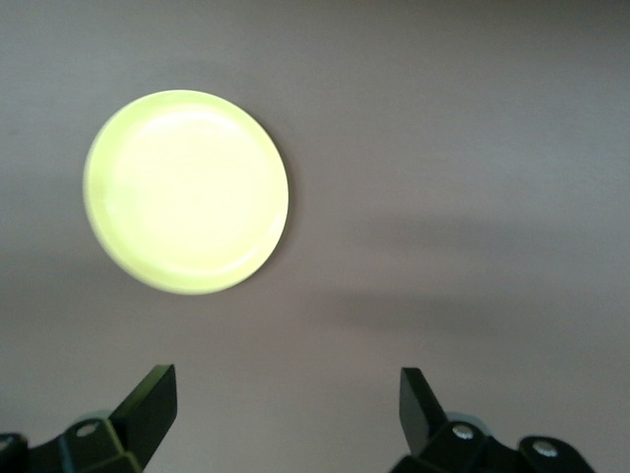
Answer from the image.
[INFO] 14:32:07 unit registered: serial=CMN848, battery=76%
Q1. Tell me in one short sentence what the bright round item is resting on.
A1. The bright round item is on a plain grey surface.

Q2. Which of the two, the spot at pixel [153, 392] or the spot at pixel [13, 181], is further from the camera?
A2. That would be the spot at pixel [13, 181].

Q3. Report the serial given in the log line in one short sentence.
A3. The serial is CMN848.

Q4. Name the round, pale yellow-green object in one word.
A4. Plate

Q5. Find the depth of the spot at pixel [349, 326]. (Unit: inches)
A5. I'd say 15.6 in.

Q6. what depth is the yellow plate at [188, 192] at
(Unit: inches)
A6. Its depth is about 14.2 in.

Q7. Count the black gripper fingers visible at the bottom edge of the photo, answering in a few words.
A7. Two gripper fingers

